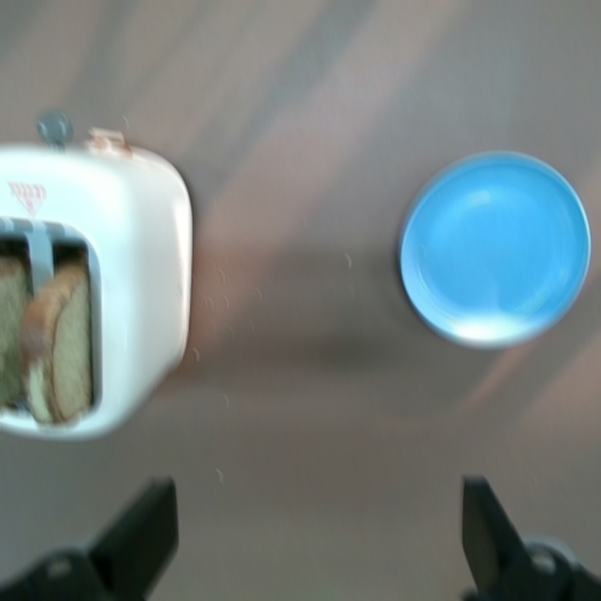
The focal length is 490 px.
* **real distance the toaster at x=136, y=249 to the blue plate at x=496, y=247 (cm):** 35.5
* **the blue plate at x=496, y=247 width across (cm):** 20.1
